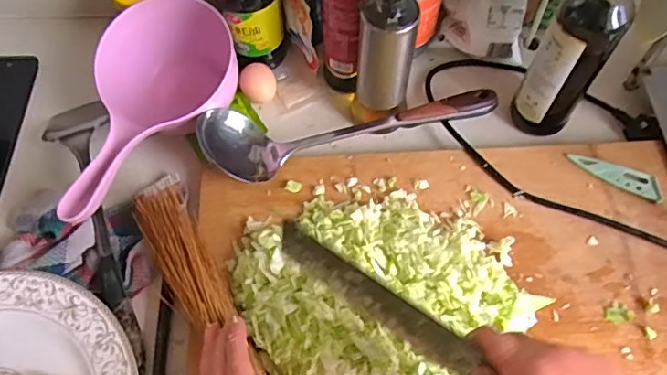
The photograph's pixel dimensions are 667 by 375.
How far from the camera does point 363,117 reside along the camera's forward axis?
624mm

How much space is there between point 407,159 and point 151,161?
0.278m

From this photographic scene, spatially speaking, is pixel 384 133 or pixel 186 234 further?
pixel 384 133

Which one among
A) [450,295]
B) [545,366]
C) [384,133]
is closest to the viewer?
[545,366]

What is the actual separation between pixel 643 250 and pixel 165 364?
46.4 centimetres

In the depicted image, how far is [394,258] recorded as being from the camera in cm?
51.1

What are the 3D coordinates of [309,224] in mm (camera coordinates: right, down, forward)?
(-24, 36, 539)

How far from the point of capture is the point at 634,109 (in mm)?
629

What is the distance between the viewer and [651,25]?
0.532 meters

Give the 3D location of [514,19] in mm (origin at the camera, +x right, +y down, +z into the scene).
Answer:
(205, -190, 628)

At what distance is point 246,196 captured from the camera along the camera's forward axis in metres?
0.571

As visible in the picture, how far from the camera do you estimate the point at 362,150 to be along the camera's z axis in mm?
632

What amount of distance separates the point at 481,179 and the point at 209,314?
30.1 cm

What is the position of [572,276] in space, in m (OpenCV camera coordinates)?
(0.226, 0.084, 0.525)

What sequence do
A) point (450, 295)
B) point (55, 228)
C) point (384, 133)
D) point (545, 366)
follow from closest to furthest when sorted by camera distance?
point (545, 366)
point (450, 295)
point (55, 228)
point (384, 133)

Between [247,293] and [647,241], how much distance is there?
385 mm

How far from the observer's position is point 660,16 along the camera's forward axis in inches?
20.40

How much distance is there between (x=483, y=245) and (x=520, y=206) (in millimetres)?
61

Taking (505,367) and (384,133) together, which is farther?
(384,133)

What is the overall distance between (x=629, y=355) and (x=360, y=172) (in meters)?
0.299

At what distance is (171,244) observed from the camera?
1.668 feet

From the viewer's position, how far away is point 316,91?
654 mm

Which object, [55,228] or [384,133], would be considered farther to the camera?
[384,133]
